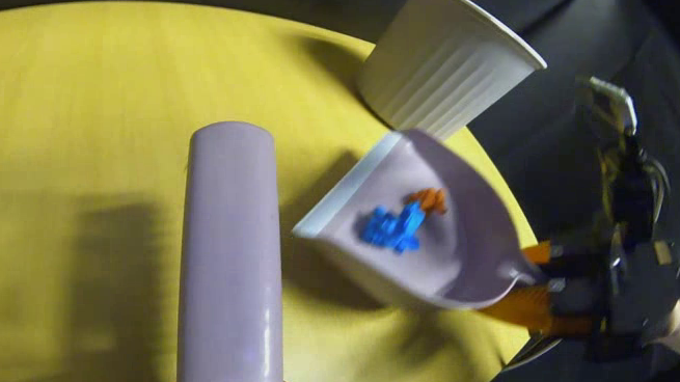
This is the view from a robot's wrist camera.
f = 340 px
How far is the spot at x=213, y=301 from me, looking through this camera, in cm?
Approximately 9.6 centimetres.

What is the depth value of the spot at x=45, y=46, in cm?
It's roughly 18.0 centimetres from the lens.

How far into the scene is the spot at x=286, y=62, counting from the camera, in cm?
Depth: 35.0 centimetres.

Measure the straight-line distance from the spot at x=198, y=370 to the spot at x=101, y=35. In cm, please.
It's about 32.4 centimetres.

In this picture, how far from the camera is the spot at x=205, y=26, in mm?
The camera is 314 millimetres from the spot at x=205, y=26.

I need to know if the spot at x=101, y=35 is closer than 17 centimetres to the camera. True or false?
false

